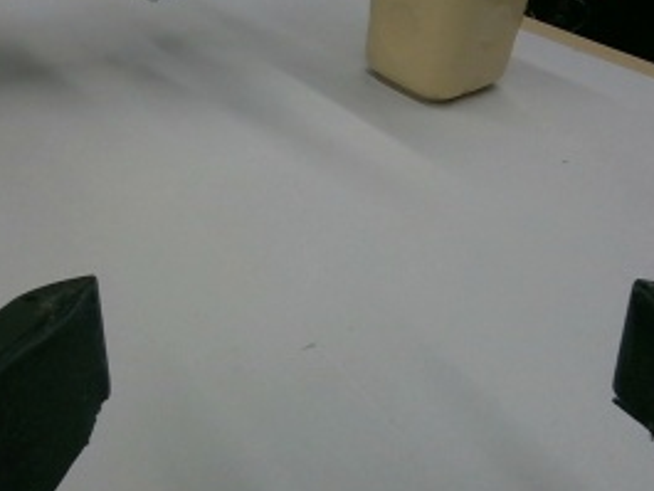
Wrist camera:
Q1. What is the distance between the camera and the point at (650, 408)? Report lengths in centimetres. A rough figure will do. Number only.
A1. 9

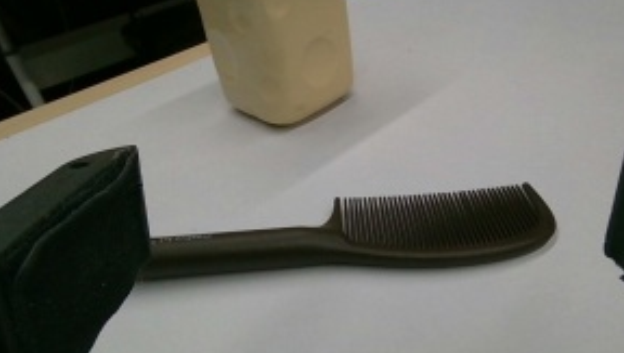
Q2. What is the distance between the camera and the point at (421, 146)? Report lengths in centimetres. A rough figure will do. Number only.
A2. 29

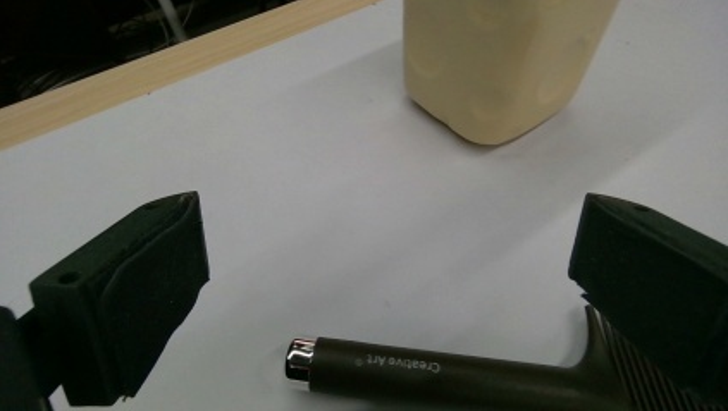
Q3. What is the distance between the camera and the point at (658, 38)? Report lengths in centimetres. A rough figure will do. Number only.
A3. 26

